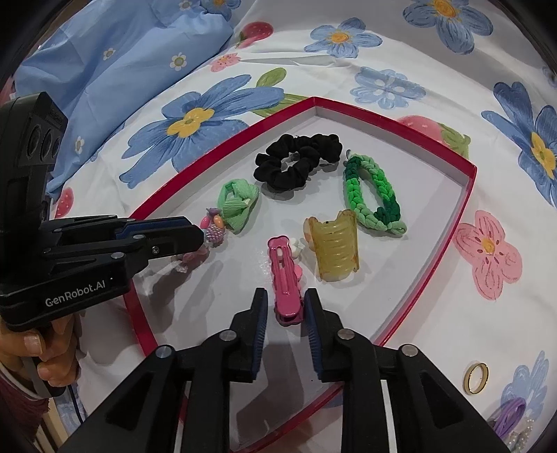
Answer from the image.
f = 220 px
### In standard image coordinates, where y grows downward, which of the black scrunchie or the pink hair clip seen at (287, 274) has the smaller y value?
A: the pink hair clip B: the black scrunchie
B: the black scrunchie

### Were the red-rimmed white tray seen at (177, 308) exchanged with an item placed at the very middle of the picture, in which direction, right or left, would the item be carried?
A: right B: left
B: left

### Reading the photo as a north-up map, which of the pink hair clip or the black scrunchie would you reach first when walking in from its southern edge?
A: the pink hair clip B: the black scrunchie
A: the pink hair clip

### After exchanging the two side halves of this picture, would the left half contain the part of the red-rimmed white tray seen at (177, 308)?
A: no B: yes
A: no

